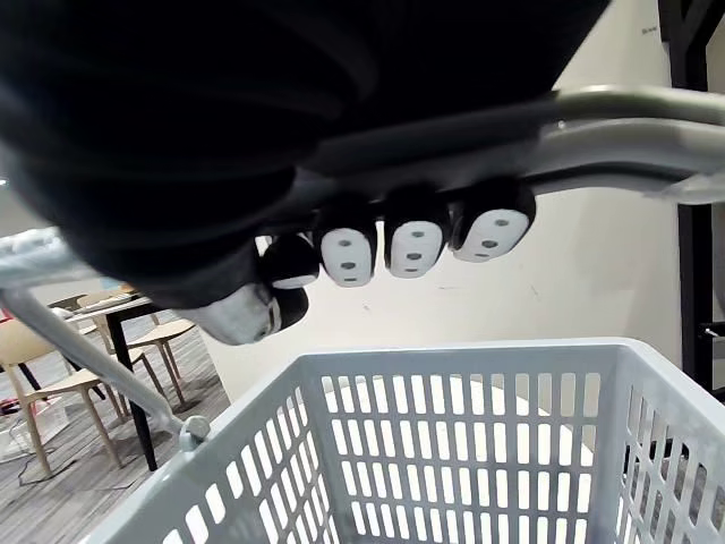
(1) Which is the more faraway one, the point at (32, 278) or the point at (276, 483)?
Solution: The point at (276, 483).
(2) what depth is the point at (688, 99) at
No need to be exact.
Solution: 70 millimeters.
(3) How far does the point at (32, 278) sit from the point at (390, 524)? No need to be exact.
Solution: 330 millimeters.
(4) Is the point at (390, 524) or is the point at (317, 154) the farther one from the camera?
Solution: The point at (390, 524).
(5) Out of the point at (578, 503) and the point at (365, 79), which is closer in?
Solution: The point at (365, 79).
